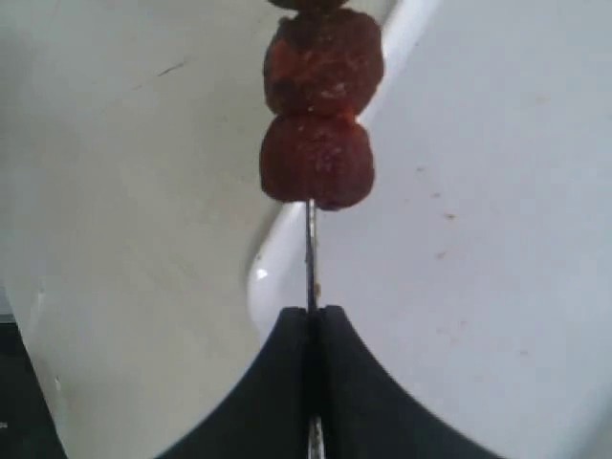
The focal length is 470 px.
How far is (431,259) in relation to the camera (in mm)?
221

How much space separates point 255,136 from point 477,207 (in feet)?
0.548

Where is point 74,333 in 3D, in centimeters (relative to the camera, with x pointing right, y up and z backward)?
(-21.8, -11.6, -45.1)

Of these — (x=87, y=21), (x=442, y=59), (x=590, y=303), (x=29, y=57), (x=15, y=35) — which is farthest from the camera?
(x=15, y=35)

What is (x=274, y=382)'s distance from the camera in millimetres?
82

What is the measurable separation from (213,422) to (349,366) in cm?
2.7

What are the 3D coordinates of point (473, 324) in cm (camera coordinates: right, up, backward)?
(7.3, -4.9, -20.4)

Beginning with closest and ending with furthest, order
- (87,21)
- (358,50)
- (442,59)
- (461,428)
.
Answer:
(358,50)
(461,428)
(442,59)
(87,21)

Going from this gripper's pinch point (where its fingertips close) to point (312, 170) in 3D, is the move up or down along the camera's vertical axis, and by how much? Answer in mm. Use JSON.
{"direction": "up", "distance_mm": 42}

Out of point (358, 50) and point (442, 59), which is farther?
point (442, 59)

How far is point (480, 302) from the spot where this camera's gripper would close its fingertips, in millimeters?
112

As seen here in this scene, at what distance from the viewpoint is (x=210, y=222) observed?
1.120ft

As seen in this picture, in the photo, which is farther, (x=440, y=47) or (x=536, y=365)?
(x=440, y=47)

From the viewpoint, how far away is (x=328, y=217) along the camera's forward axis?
26.6 centimetres

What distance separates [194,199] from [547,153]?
24.6cm

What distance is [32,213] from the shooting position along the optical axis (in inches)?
22.52

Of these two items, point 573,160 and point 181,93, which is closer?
point 573,160

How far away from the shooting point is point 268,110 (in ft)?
1.059

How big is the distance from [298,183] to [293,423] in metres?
0.048

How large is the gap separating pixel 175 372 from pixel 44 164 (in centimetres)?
36.9

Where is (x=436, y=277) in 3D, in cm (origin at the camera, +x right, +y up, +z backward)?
(6.1, -3.1, -21.8)

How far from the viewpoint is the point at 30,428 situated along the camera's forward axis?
1.514 ft

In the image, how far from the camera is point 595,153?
0.186m

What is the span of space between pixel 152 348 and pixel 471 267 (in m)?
0.255

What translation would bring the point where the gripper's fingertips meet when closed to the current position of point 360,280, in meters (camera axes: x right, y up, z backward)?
(0.028, -0.003, -0.124)

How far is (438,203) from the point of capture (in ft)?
0.736

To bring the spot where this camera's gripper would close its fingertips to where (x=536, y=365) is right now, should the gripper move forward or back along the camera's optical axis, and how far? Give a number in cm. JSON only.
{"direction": "forward", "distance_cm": 6.5}
